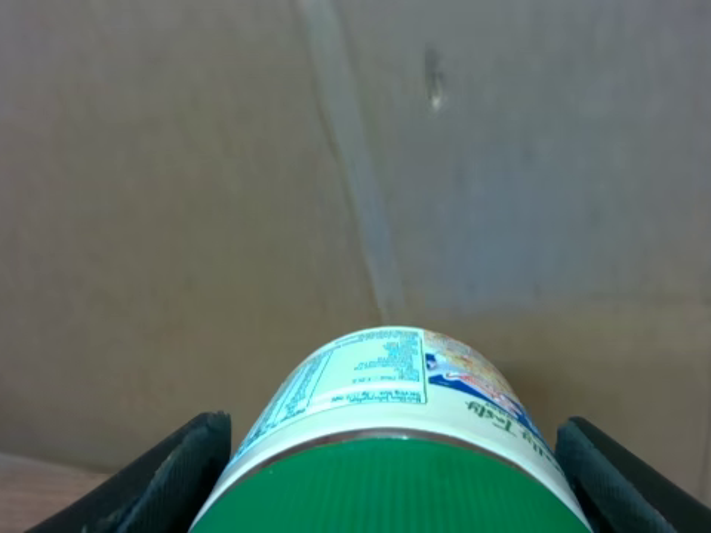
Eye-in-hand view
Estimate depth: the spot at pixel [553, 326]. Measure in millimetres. That's 215 mm.
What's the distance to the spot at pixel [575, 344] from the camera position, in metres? Depth: 0.215 m.
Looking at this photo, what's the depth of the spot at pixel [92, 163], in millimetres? Close to 258 mm.
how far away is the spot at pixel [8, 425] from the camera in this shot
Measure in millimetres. That's 461 mm.
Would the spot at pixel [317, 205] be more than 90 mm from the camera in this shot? Yep
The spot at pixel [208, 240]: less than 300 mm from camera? Yep
